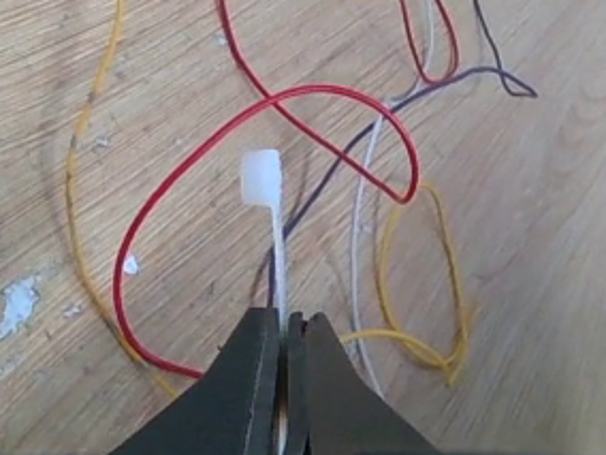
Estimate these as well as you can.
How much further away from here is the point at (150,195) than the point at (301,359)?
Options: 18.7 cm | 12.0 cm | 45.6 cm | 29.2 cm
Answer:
12.0 cm
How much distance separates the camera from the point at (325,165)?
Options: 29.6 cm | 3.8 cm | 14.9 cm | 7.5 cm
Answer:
29.6 cm
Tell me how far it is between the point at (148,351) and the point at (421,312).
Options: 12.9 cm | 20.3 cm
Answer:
12.9 cm
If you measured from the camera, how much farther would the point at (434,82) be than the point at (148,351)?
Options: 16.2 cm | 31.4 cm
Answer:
16.2 cm
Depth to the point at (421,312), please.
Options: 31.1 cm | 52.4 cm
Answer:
31.1 cm
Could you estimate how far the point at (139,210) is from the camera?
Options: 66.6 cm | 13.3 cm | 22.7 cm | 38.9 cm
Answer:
22.7 cm
